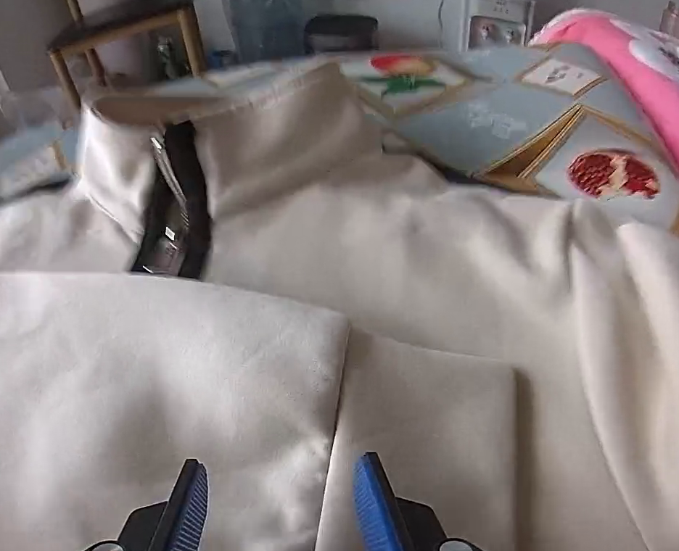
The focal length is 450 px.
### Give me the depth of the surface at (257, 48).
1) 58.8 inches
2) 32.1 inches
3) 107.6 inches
1) 58.8 inches

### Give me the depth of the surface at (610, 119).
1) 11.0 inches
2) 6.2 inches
1) 11.0 inches

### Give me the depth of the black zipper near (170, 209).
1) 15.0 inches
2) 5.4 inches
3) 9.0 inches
3) 9.0 inches

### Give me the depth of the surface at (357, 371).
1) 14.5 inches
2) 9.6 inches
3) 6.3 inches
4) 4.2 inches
3) 6.3 inches

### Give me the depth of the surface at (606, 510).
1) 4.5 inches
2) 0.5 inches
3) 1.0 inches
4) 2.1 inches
1) 4.5 inches

